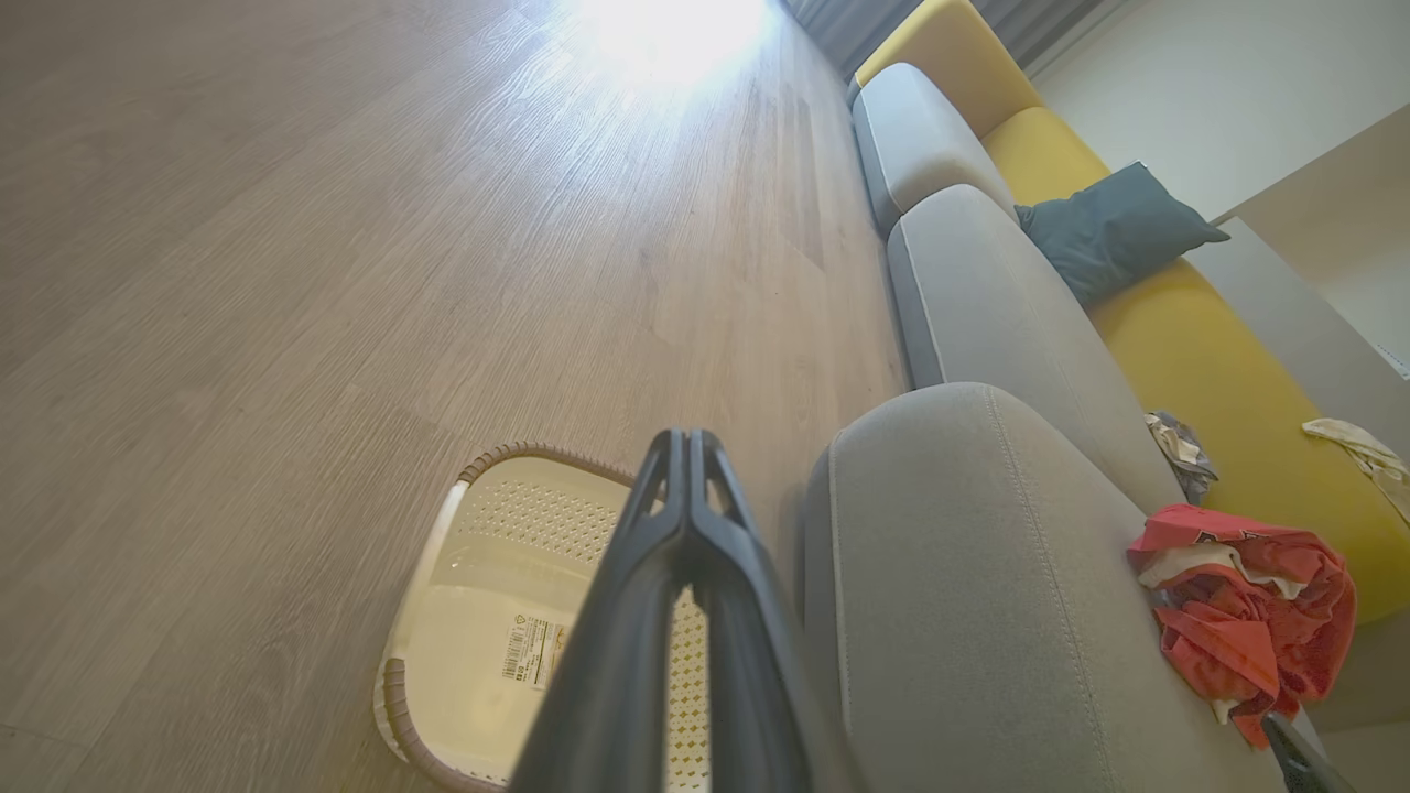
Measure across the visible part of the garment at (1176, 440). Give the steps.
Physical span ≈ 18.6 cm
Opposite edges: (1161, 411), (1206, 494)
Span in pixels = √((1206 - 1161)² + (494 - 411)²) = 94 px
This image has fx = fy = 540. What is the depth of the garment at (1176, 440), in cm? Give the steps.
Depth = focal length · physical span / span in pixels = 540 · 18.6 / 94 = 106.9 cm
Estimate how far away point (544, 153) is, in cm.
86.1
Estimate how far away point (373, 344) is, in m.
0.534
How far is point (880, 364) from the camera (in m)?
1.283
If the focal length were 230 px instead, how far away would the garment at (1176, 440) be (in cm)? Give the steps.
Depth = focal length · physical span / span in pixels = 230 · 18.6 / 94 = 45.5 cm
